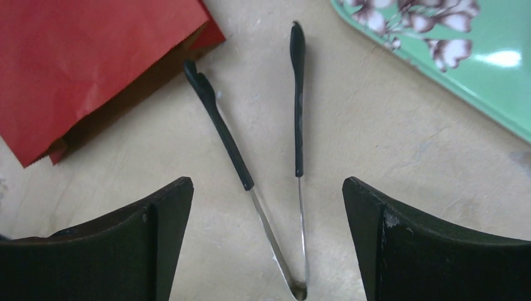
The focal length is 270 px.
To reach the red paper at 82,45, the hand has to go left.
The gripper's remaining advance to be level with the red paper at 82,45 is 14.2 cm.
